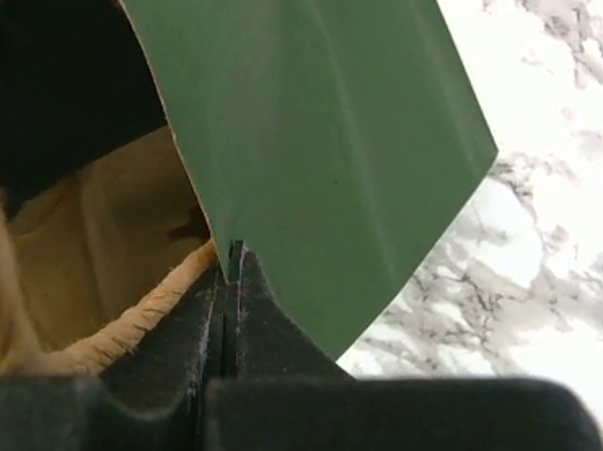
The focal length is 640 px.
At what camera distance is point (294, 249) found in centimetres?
16.0

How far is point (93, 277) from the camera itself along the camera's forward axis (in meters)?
0.234

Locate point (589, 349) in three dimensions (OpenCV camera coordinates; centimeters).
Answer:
(18.5, 7.9, 42.9)

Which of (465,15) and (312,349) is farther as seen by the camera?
(465,15)

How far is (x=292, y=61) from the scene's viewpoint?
0.533 feet

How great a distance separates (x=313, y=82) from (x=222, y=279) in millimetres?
71

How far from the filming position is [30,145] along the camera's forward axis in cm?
15.4

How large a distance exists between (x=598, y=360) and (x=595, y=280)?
0.052m

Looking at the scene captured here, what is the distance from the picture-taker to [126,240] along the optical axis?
238mm

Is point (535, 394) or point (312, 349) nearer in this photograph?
point (535, 394)

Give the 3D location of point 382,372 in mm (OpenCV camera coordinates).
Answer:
(52, 95, 429)

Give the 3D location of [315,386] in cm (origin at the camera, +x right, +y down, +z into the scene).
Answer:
(0.1, 0.9, 3.5)

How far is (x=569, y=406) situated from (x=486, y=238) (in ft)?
1.310

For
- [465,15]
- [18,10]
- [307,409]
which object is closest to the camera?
[307,409]

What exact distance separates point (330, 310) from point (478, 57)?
0.938ft

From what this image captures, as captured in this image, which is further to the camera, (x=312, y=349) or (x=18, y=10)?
(x=18, y=10)

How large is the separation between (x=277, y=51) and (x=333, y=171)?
0.122 feet

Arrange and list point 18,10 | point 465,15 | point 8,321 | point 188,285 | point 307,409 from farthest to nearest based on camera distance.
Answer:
point 465,15
point 18,10
point 188,285
point 8,321
point 307,409

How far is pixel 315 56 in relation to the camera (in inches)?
6.75

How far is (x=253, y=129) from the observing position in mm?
148

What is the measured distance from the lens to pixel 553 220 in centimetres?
42.0

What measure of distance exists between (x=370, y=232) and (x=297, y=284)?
4.0 centimetres

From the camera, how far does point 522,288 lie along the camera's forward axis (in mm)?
424
